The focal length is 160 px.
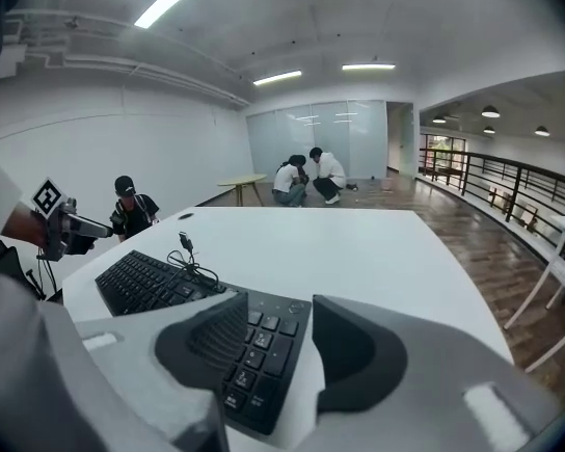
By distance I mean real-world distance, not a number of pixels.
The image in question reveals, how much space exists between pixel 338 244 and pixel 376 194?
2934mm

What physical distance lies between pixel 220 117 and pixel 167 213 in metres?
2.609

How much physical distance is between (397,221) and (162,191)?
3.044 metres

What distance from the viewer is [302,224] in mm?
352

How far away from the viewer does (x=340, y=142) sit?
3659 millimetres

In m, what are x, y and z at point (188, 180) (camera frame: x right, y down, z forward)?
(-1.827, -0.887, 2.708)

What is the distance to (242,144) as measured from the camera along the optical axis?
406.5 cm

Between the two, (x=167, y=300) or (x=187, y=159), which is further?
(x=187, y=159)

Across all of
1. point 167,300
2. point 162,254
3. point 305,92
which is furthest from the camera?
point 305,92

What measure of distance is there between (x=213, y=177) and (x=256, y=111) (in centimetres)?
233.7

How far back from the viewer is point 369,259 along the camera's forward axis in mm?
217

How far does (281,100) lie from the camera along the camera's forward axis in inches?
138.88

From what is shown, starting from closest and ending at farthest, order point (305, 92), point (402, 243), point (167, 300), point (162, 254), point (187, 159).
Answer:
1. point (167, 300)
2. point (402, 243)
3. point (162, 254)
4. point (187, 159)
5. point (305, 92)

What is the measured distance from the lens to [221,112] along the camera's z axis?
321.9cm

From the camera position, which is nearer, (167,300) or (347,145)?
(167,300)

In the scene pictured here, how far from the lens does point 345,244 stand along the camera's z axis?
0.857 ft

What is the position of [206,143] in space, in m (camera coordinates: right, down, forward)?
(-1.660, -1.786, 2.973)

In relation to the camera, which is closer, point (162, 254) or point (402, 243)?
point (402, 243)

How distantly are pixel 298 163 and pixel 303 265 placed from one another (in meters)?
2.217

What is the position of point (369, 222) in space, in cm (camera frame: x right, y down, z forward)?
(19.0, -0.7, 31.9)

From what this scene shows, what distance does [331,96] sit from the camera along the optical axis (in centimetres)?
318.2

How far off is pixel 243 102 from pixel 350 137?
293.5 centimetres

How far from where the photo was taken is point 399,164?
3.989m
